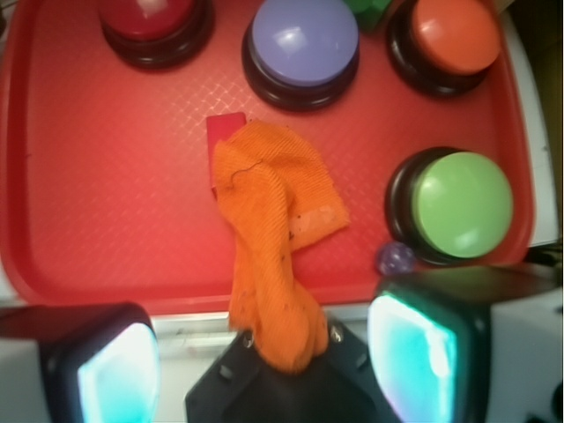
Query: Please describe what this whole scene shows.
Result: A red tray holds several round, dome-topped buttons with dark bases, in colours such as red, purple, orange and green. An orange cloth lies across the middle, partly over a red object, and reaches down to the black gripper at the bottom. Bright bluish-white lights glow on either side of the gripper.
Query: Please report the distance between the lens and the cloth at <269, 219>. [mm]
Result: 186 mm
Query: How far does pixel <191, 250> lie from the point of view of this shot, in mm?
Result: 224 mm
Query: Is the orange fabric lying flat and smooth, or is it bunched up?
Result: The orange fabric is bunched up and creased.
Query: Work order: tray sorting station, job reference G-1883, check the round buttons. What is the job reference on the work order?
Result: The job reference is G-1883.
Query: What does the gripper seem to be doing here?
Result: It seems to be handling an orange cloth over a red tray, either picking it up or laying it down.
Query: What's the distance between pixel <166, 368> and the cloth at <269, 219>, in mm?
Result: 148 mm
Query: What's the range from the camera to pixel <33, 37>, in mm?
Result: 230 mm
